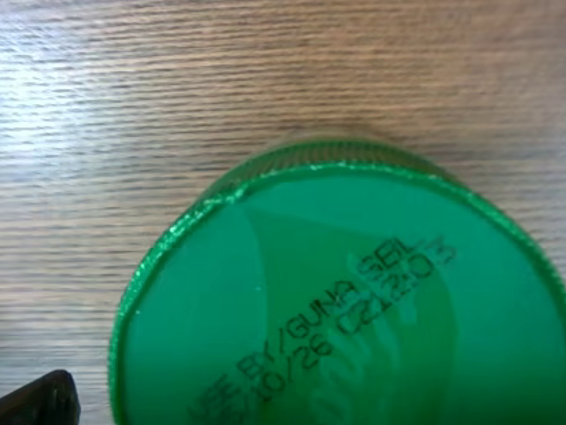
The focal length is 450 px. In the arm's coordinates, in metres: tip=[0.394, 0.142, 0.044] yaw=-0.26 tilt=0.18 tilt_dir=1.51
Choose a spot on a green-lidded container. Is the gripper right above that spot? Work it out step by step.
Green-lidded container: pixel (344, 314)
Going straight down, the gripper lands at: (298, 294)
Gap right in the picture ≈ 0.009 m
Gap up in the picture ≈ 0.030 m (as if seen from straight overhead; perspective puts the point's pixel below the landing spot)
Picture right, in the arm's axes = (cos(yaw), sin(yaw)) = (cos(-0.26), sin(-0.26)) = (0.966, -0.257)
Picture up, in the arm's axes = (-sin(yaw), cos(yaw)) = (0.257, 0.966)
Move = gap right · picture right + gap up · picture up = 0.009 · (0.966, -0.257) + 0.030 · (0.257, 0.966) = (0.016, 0.027) m
New position = tip + move = (0.394, 0.142) + (0.016, 0.027) = (0.410, 0.169) m
Distance to move = √(0.016² + 0.027²) = 0.031 m
Lined up (within 0.02 m)? 0.031 ≥ 0.02, so no
